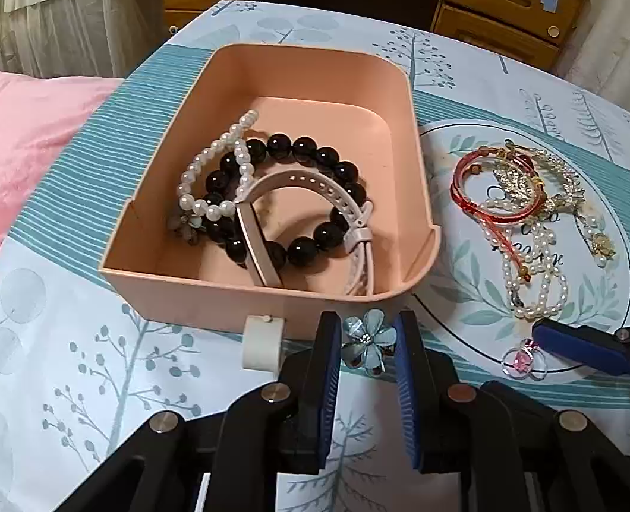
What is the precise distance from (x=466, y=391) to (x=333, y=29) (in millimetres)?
357

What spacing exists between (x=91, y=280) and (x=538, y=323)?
0.773 feet

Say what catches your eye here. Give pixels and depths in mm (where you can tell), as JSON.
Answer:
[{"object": "black bead bracelet", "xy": [303, 152]}, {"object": "pink box", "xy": [173, 180], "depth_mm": 176}, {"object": "white watch band", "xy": [318, 185]}, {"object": "pearl bracelet", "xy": [211, 173]}, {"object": "white plastic cylinder", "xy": [263, 341], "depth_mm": 134}]

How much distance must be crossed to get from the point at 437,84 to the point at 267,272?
0.783 ft

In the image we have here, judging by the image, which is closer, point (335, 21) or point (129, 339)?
point (129, 339)

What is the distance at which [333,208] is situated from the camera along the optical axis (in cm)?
18.7

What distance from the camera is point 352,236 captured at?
165 millimetres

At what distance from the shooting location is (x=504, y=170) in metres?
0.221

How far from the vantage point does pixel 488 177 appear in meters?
0.224

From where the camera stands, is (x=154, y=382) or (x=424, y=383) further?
(x=154, y=382)

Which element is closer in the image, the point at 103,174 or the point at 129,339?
the point at 129,339

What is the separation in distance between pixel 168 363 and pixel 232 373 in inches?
1.23

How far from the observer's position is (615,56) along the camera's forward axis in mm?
448

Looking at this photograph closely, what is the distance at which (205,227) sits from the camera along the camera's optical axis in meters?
0.179

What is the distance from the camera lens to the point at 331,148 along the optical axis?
206 mm

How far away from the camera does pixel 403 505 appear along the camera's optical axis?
127 mm

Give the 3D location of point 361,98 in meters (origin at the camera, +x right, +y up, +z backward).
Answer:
(0.031, 0.113, -0.243)

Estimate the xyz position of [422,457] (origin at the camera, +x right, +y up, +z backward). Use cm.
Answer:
(2.1, -4.3, -6.7)
